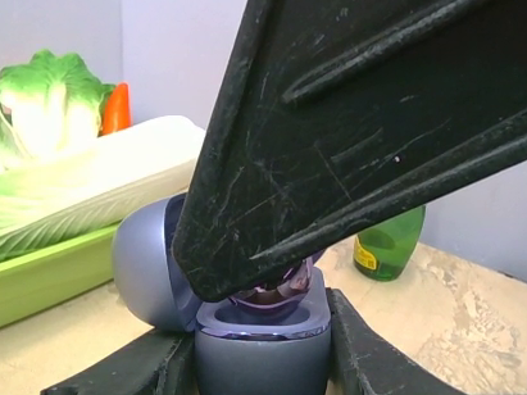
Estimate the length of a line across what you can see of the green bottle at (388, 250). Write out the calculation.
True size: about 7.7 cm
Endpoints: (355, 265), (418, 237)
Size in pixels = sqrt((418 - 355)^2 + (265 - 237)^2) = 69 px
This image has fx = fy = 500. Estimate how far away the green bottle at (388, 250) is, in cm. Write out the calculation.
Distance from the camera = focal length * true size / size in pixels = 500 * 7.7 / 69 = 55.8 cm
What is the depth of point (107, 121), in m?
0.518
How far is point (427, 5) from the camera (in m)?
0.073
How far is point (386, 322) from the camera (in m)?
0.508
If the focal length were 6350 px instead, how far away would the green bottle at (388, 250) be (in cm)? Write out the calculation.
Distance from the camera = focal length * true size / size in pixels = 6350 * 7.7 / 69 = 708.6 cm
